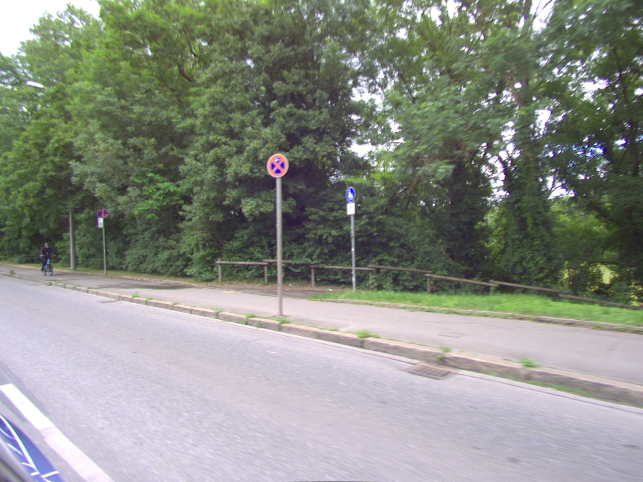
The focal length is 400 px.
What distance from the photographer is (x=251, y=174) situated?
12615 millimetres

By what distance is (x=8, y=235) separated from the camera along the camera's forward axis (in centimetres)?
3916

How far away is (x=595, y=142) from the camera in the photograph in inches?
772

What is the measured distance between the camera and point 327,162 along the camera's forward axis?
13351 mm

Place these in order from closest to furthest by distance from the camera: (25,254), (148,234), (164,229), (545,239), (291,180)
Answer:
1. (545,239)
2. (291,180)
3. (164,229)
4. (148,234)
5. (25,254)

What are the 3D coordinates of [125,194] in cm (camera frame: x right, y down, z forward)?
(-828, -192, 1727)

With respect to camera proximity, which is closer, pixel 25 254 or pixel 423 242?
pixel 423 242

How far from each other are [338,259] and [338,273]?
503 millimetres

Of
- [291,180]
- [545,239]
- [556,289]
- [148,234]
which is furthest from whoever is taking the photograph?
[148,234]

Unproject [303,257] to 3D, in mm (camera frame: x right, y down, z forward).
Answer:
(-627, 554, 14120)

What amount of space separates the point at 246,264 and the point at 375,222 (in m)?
4.83

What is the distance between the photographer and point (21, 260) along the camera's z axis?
152 ft

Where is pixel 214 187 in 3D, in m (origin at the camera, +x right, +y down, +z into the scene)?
(-3.50, -1.70, 13.23)

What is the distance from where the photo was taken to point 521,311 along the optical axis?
22.3 ft

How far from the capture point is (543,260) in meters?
12.9

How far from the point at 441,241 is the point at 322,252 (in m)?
8.85

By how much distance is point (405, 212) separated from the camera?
27279 millimetres

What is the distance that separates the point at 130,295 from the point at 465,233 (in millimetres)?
14800

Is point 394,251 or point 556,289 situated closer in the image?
point 556,289

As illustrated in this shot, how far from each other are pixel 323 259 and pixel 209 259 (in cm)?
416

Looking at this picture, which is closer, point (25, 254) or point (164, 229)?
point (164, 229)

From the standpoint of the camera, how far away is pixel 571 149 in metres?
18.4

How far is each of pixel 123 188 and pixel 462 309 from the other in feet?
51.2
